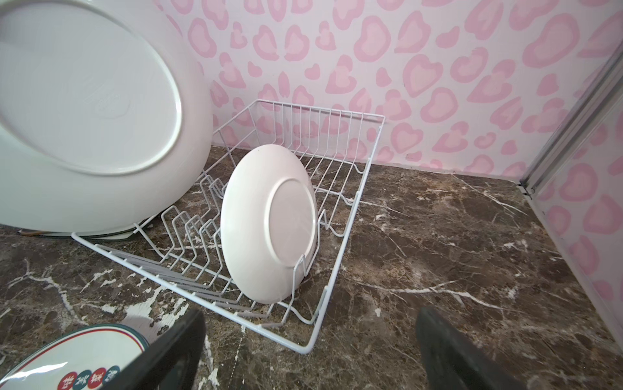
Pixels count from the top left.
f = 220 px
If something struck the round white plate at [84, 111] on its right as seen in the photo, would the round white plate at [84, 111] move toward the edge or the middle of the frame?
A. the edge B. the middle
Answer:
A. the edge
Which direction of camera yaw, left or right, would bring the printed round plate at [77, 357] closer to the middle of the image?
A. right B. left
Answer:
B. left
